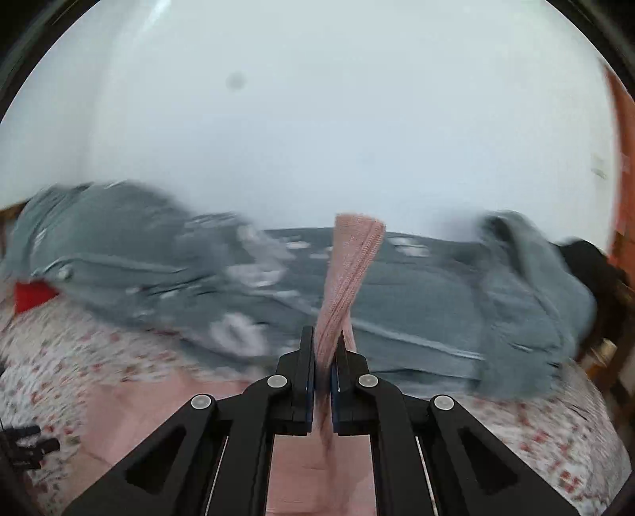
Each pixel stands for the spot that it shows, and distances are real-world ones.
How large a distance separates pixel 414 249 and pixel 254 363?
0.450m

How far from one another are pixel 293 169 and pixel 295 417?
63.2cm

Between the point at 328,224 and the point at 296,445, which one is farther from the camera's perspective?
the point at 328,224

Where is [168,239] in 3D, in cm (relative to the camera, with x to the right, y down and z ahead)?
(-32.9, -6.8, 44.9)

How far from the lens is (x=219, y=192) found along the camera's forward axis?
2.109 feet

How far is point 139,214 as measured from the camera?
453mm

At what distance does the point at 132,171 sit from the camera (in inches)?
24.93

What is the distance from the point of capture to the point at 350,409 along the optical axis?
6.9 centimetres

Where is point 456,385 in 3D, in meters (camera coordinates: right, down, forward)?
(0.255, 0.219, 0.379)

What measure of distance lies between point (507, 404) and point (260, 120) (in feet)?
2.970

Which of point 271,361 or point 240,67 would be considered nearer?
point 271,361

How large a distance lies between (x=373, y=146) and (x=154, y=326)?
0.660m

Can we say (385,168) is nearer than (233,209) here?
Yes

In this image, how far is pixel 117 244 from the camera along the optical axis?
389mm

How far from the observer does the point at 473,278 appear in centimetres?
45.2

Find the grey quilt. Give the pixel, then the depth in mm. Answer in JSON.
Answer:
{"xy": [437, 302], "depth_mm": 398}

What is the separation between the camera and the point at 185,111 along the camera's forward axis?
55.9 centimetres

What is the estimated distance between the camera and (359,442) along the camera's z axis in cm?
29.8
